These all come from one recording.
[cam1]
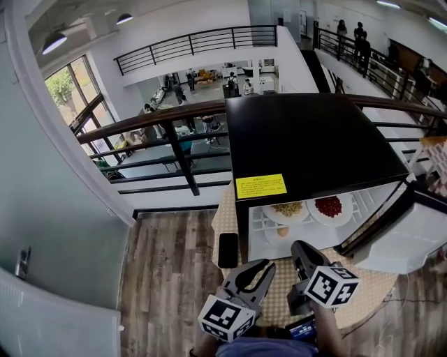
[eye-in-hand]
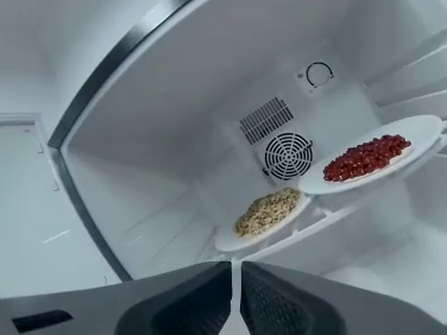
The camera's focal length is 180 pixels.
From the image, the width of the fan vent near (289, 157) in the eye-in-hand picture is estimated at 3 inches.
